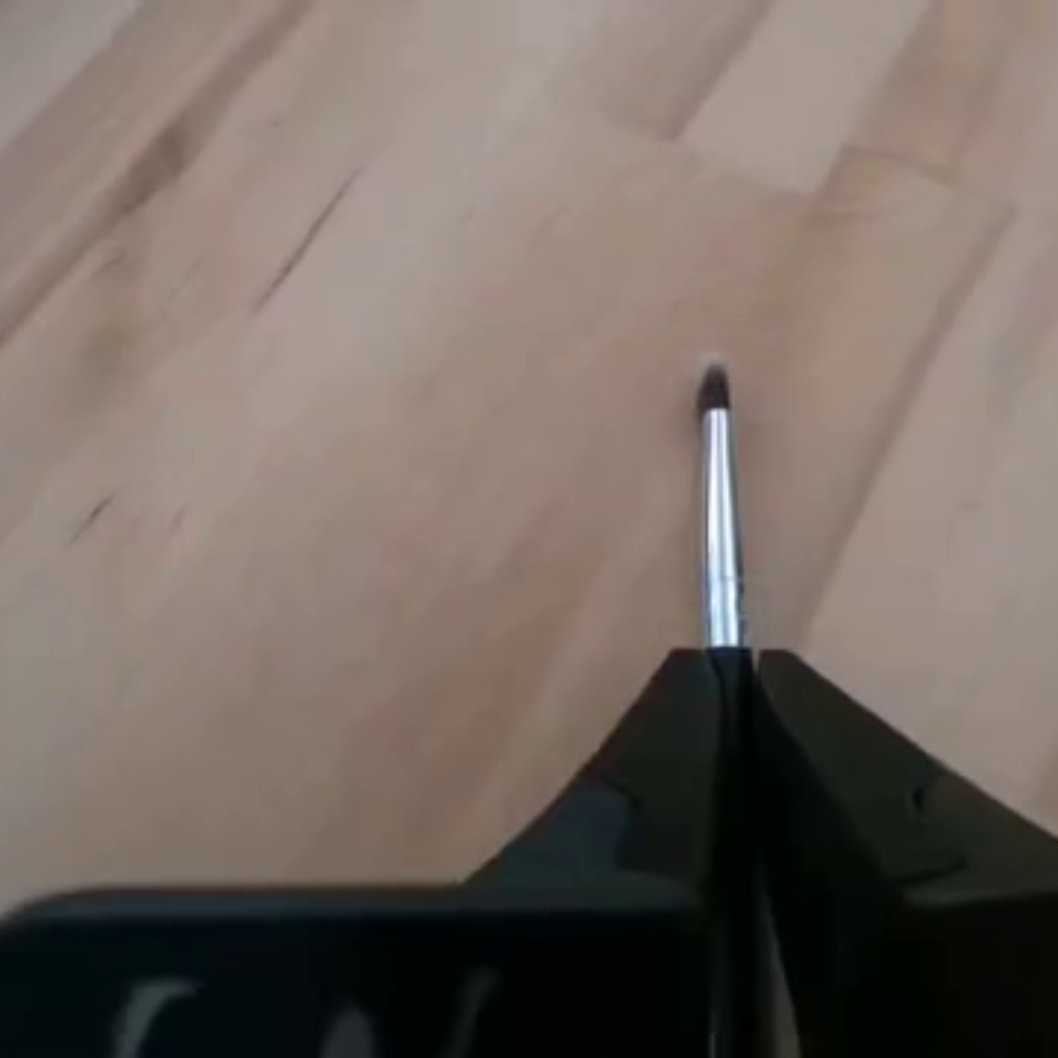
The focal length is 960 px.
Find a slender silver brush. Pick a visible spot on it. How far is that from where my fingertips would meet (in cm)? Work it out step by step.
Where the fingertips would meet: at (739, 704), depth ≈ 11.0 cm
Slender silver brush: at (724, 545), depth ≈ 9.5 cm
Ahead = object depth − fingertip depth = 9.5 − 11.0 = -1.5 cm
Right of the fingertips ≈ -0.3 cm
Down from the fingertips ≈ -1.8 cm
Total distance = √(ahead² + right² + down²) = √((-1.5)² + (-0.3)² + (-1.8)²) = 2.4 cm
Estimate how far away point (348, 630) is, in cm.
9.1
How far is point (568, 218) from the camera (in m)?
0.106
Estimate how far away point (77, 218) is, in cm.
10.2
